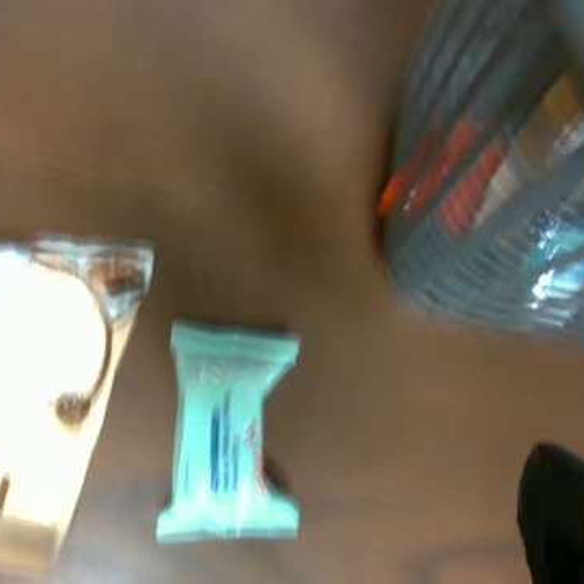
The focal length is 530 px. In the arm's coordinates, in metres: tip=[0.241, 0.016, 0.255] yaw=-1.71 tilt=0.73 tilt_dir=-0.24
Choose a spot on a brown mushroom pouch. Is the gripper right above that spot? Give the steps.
Brown mushroom pouch: pixel (44, 294)
Going straight down, the gripper lands at: (182, 450)
Gap right in the image ≈ -0.098 m
Gap up in the image ≈ 0.103 m
Image right, in the arm's axes = (cos(yaw), sin(yaw)) = (cos(-1.71), sin(-1.71)) = (-0.139, -0.990)
Image up, in the arm's axes = (-sin(yaw), cos(yaw)) = (0.990, -0.139)
Move = gap right × image right + gap up × image up = -0.098 × (-0.139, -0.990) + 0.103 × (0.990, -0.139) = (0.116, 0.083) m
New position = tip + move = (0.241, 0.016) + (0.116, 0.083) = (0.357, 0.099) m
Length of the move = √(0.116² + 0.083²) = 0.143 m
Lined up (within 0.02 m)? 0.143 ≥ 0.02, so no
